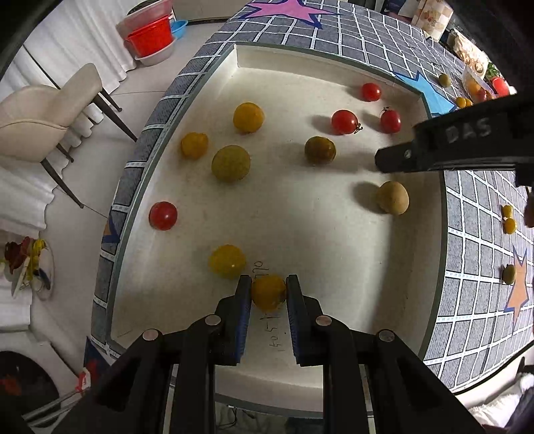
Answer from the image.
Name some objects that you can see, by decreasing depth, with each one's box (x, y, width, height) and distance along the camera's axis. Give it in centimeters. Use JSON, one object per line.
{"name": "red cherry tomato", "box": [361, 82, 20, 19], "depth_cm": 15.5}
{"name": "white tray", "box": [111, 45, 335, 369], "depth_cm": 14.9}
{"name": "red cherry tomato", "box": [380, 107, 21, 27], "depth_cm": 14.3}
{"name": "red cherry tomato", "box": [331, 110, 31, 24], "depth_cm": 14.0}
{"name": "tan round fruit", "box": [233, 102, 32, 31], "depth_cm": 13.7}
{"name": "tan round fruit", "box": [181, 132, 28, 28], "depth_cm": 13.7}
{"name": "tan round fruit", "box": [304, 136, 32, 28], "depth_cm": 13.1}
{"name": "tan round fruit", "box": [211, 145, 40, 37], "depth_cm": 12.6}
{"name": "red cherry tomato", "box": [149, 201, 29, 30], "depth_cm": 12.5}
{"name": "tan round fruit", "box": [376, 181, 33, 34], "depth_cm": 12.4}
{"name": "tan round fruit", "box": [251, 275, 35, 37], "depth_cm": 11.0}

